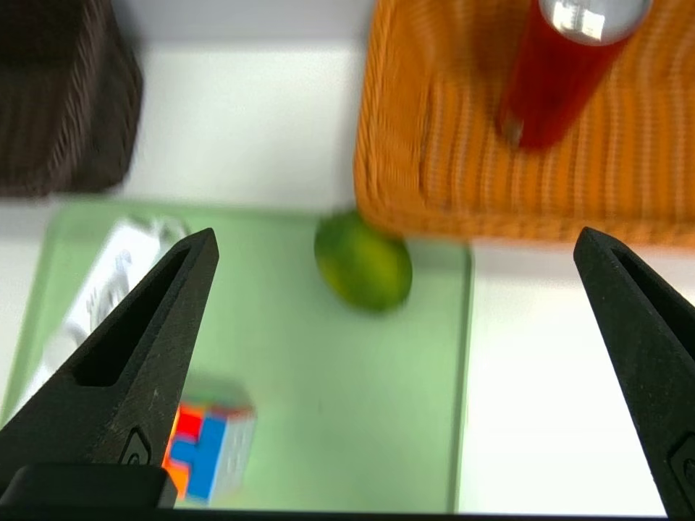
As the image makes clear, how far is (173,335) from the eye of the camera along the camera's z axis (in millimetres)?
90

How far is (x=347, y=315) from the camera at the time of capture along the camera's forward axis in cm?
37.7

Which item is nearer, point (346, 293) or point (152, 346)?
point (152, 346)

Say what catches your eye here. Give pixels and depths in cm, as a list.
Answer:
- lime (363, 260): 32.1 cm

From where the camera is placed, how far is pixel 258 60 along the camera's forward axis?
0.450 metres

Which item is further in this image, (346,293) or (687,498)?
(346,293)

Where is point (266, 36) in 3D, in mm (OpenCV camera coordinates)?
(-76, -209, 438)

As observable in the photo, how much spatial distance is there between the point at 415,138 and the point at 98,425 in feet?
1.144

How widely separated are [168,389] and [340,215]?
257 millimetres

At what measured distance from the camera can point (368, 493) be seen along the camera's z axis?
1.129ft

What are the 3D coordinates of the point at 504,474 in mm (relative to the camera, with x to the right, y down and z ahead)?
(113, 153, 332)

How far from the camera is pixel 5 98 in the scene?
0.483m

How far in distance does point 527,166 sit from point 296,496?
0.311 meters

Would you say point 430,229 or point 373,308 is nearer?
point 430,229

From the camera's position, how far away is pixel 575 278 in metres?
0.354

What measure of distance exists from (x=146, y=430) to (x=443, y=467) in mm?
306

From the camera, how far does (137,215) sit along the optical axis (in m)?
0.430

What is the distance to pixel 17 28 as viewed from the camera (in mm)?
432
